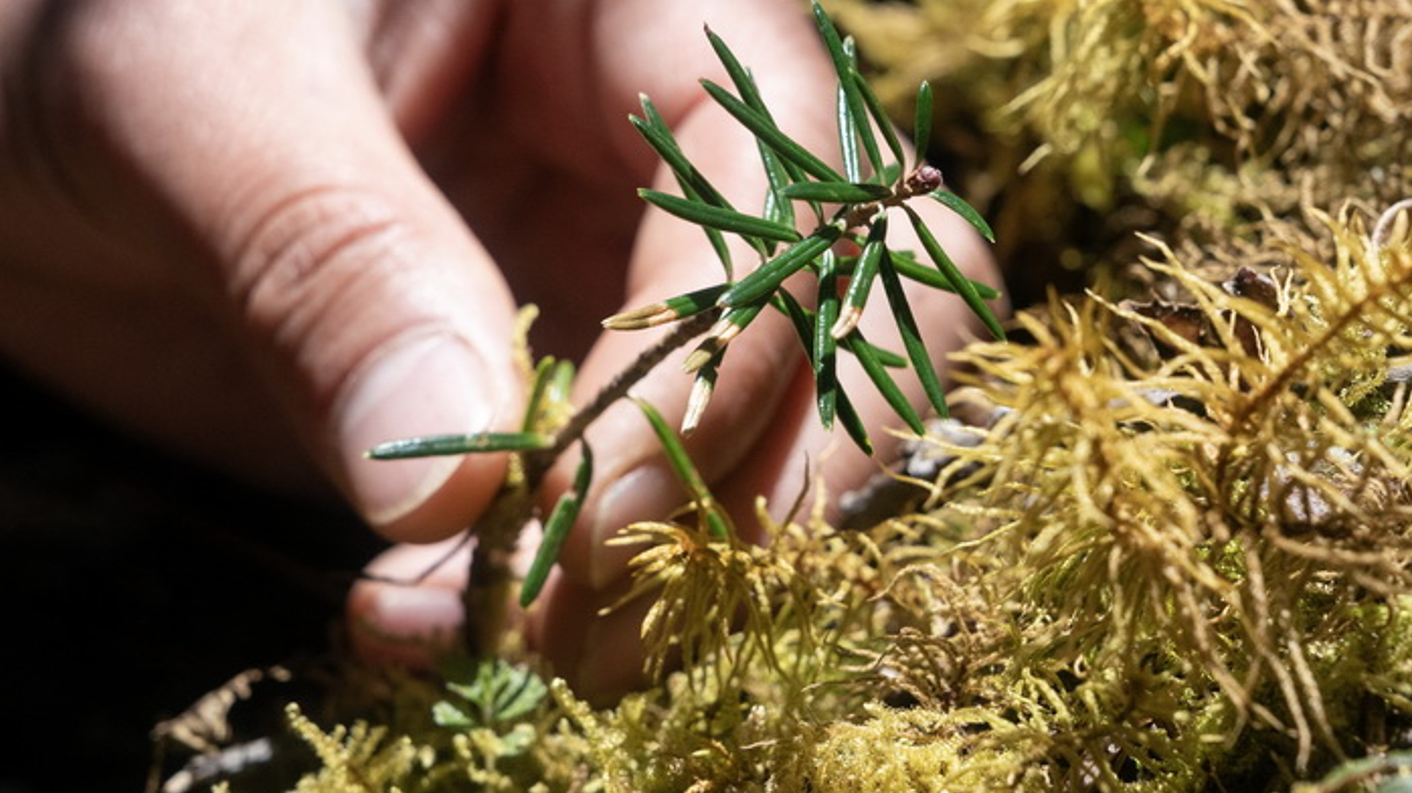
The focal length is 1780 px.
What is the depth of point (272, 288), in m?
0.274
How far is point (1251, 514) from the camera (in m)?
0.189
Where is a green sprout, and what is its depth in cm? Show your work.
Position in the image: (779, 278)
Endpoints: (468, 601), (927, 128)
Size in pixels = √((927 - 468)² + (601 - 128)²) = 659 px
Real size ≈ 7.2 cm
Distance from the camera = focal length × real size / size in pixels = 1780 × 7.2 / 659 = 19.4 cm
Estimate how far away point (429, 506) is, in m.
0.234
